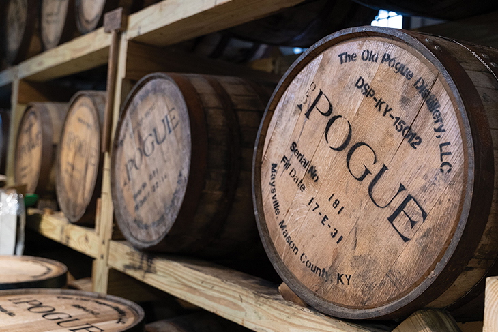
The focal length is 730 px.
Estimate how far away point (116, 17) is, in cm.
240.2
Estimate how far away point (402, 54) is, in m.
1.457
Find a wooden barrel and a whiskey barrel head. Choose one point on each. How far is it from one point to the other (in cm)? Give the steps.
Wooden barrel: at (187, 164), depth ≈ 191.4 cm
Whiskey barrel head: at (370, 174), depth ≈ 149.4 cm
Offset in the image plane ≈ 40.7 cm
Depth offset = 191.4 - 149.4 = 42.0 cm
Distance = sqrt(offset in the image plane^2 + depth offset^2) = sqrt(40.7^2 + 42.0^2) = 58.5 cm
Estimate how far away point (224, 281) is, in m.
1.841
